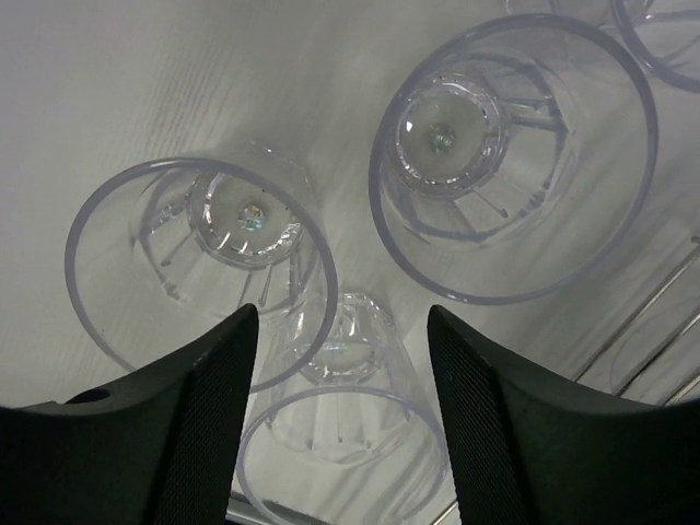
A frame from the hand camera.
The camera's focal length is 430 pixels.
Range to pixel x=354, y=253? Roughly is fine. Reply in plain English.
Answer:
That's 9 in.
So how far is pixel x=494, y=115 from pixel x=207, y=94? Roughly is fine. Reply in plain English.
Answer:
Estimated: 5 in.
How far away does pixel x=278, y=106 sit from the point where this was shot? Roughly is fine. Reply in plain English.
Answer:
It's about 8 in away.
